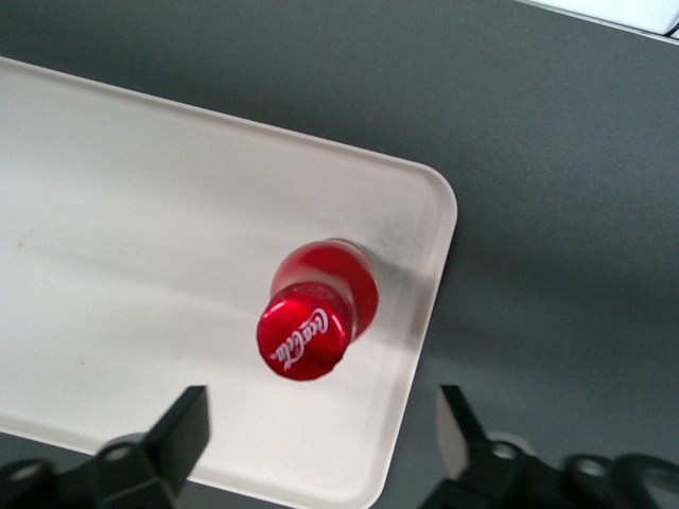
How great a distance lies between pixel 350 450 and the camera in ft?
1.008

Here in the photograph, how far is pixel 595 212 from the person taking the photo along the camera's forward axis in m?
0.297

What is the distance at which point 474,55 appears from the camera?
29.1 centimetres

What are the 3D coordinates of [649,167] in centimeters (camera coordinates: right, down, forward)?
(22.2, -6.4, 29.5)

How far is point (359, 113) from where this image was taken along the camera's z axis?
294mm

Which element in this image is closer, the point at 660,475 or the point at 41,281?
the point at 660,475

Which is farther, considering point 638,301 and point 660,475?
point 638,301

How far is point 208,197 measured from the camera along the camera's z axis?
0.298 metres

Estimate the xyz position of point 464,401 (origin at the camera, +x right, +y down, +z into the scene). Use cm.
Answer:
(3.7, 4.5, 12.5)

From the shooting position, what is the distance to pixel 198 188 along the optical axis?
0.298 metres

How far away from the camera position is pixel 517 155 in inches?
11.61

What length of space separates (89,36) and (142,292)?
18.9cm

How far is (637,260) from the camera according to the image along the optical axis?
0.298 meters

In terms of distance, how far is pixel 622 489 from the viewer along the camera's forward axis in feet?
0.273

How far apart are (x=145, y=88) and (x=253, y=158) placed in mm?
93

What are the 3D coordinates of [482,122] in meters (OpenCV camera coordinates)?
(0.099, -0.096, 0.294)

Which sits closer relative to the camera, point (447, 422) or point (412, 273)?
point (447, 422)

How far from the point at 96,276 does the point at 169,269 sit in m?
0.056

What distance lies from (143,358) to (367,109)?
0.248 meters

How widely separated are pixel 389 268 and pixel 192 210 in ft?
0.494

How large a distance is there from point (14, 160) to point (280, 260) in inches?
8.25
